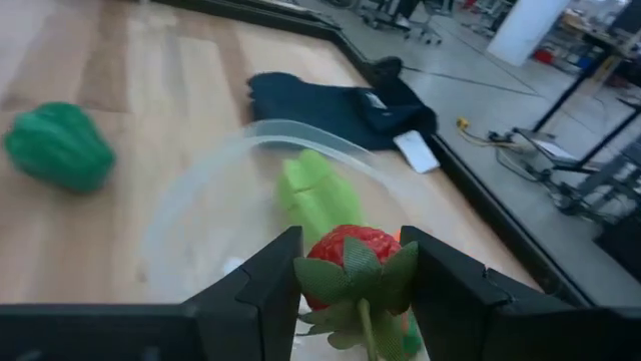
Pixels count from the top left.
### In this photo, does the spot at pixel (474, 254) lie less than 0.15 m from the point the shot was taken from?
Nope.

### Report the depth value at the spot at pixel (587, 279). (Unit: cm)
Around 185.5 cm.

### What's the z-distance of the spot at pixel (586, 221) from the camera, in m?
I'd estimate 2.350 m.

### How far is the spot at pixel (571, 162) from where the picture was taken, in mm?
It's about 2681 mm away.

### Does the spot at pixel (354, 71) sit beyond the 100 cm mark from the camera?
Nope.

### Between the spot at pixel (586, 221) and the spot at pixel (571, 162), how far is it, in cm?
Close to 57.2 cm.

